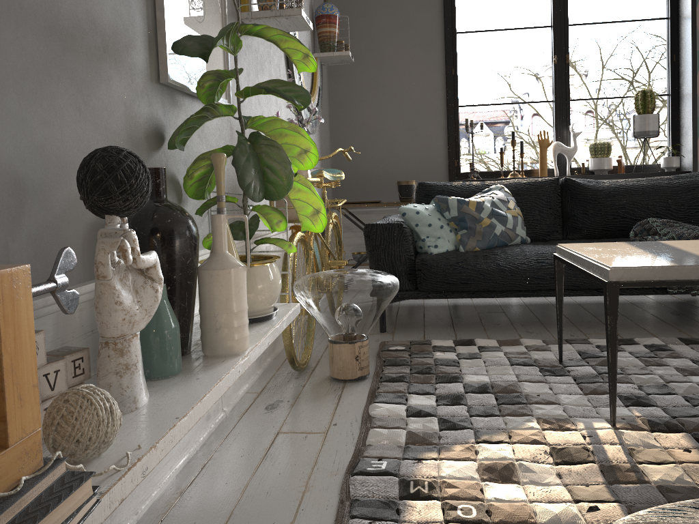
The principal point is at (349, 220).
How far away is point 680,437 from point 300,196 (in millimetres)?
1326

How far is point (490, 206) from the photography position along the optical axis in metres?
3.36

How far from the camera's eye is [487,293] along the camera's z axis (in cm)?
308

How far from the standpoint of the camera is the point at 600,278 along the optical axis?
1857mm

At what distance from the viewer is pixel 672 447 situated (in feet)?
5.54

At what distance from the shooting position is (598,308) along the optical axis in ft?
11.8

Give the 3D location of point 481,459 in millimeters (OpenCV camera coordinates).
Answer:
(361, 653, 1650)

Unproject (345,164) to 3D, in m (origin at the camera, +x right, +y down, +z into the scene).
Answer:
(-0.04, -0.45, 4.83)

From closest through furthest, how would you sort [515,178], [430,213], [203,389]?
[203,389]
[430,213]
[515,178]

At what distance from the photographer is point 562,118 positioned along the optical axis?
4802mm

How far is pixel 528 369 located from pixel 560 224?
1471mm

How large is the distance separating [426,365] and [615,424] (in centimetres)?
83

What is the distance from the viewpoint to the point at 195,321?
1820 mm

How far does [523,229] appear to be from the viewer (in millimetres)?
3432

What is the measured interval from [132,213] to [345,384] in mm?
1481

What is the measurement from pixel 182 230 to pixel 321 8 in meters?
3.21

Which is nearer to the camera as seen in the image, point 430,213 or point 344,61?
point 430,213

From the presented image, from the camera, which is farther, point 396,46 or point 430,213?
point 396,46

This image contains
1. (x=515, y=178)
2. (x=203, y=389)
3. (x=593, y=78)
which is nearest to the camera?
(x=203, y=389)

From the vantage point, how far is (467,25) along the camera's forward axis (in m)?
34.6

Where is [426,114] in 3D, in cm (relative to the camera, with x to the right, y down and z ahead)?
(60, -83, 473)

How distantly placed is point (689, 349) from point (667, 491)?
1379 mm

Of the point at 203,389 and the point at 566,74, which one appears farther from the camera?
the point at 566,74
